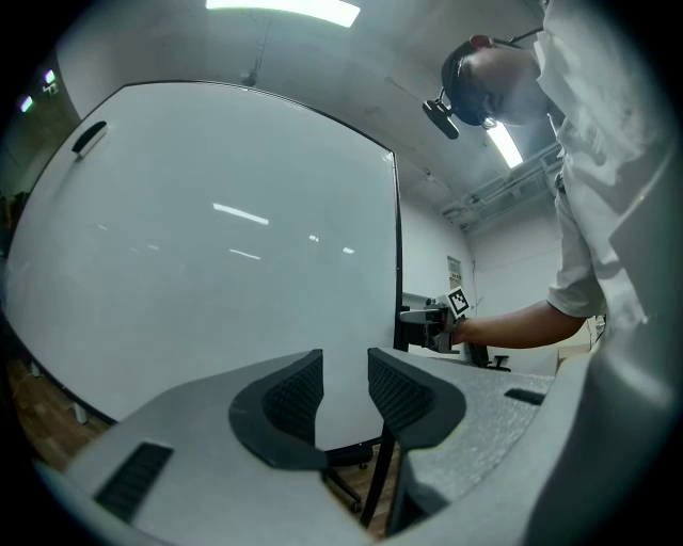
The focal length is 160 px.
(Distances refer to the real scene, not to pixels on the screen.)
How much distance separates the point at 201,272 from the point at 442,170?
2935mm

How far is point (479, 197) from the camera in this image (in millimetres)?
1931

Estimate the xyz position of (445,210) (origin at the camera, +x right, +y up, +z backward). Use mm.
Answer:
(1788, 1086, -2489)

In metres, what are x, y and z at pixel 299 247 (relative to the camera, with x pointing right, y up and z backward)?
(-0.089, 0.047, -0.308)

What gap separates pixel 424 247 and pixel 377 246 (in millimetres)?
2065

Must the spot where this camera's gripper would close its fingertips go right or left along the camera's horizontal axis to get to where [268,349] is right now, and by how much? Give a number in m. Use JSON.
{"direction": "left", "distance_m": 0.140}

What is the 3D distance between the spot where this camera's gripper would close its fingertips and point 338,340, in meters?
0.203

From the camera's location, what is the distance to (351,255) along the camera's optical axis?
34.7cm

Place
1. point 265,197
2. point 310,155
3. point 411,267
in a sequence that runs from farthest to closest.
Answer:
point 411,267, point 310,155, point 265,197

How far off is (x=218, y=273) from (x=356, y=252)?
10.85 inches

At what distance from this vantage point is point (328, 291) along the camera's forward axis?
31.1cm

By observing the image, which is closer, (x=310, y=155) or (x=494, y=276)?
(x=310, y=155)

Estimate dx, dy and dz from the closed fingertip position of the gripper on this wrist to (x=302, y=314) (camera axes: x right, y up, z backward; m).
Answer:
(-0.085, -0.024, -0.175)

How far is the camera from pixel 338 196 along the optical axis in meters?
0.372

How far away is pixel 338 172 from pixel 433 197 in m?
2.628

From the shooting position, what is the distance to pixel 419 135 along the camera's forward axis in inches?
64.05

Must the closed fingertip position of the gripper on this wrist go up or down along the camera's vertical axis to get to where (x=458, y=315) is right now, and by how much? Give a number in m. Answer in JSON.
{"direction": "down", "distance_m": 0.052}

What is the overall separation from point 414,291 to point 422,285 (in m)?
0.171

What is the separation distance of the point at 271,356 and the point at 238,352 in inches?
2.25

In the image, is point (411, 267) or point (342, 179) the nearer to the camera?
point (342, 179)

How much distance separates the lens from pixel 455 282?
2.288m

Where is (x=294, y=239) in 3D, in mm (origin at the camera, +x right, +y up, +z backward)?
(-99, 64, -306)

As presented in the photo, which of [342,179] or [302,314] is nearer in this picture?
[302,314]

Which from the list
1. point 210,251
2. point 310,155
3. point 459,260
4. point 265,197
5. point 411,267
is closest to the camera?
point 210,251

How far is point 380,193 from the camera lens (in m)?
0.433

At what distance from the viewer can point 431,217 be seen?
242.8 centimetres

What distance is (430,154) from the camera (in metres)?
1.822
